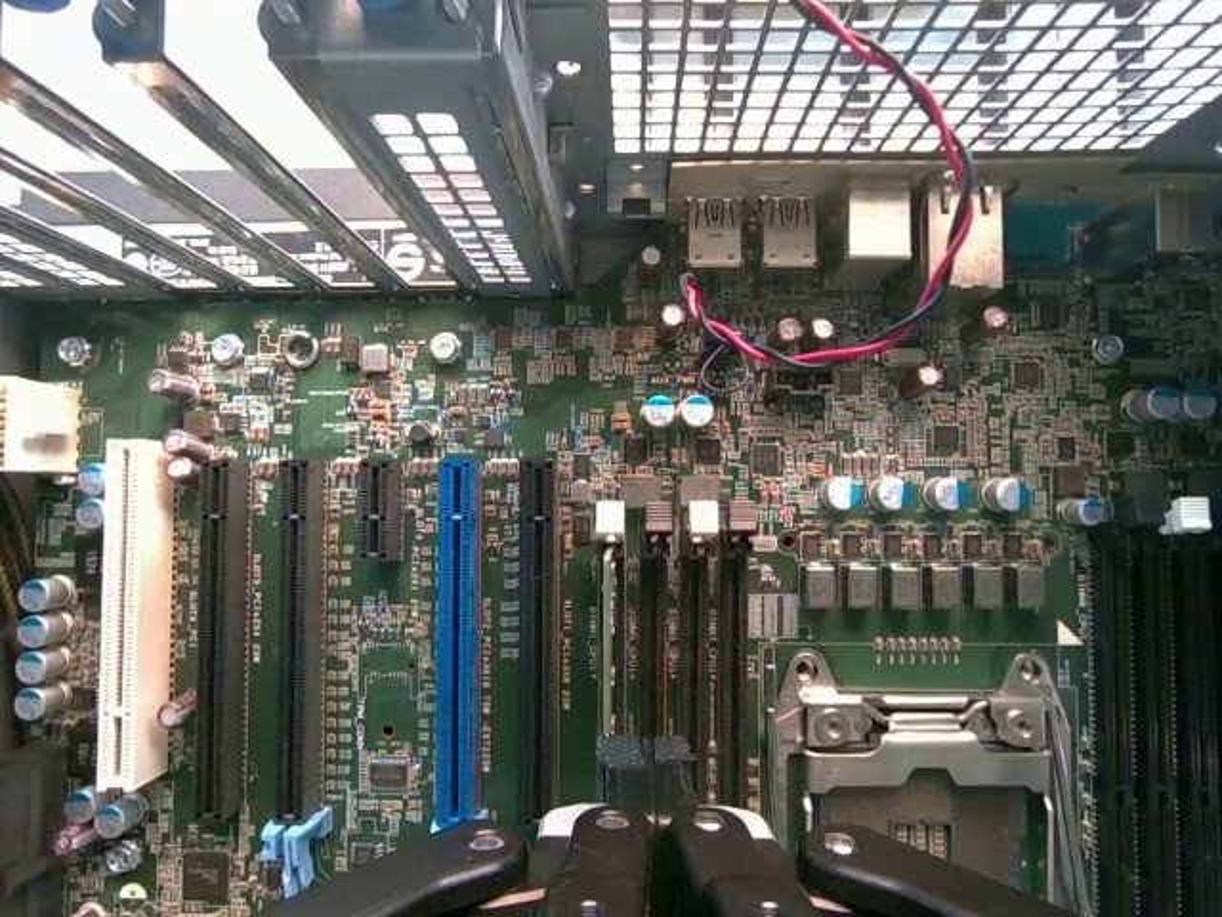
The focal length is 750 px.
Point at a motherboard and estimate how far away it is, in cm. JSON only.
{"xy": [409, 562], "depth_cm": 19.6}
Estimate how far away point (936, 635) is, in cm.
19.1
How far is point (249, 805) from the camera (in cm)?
19.4
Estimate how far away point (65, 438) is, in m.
0.194
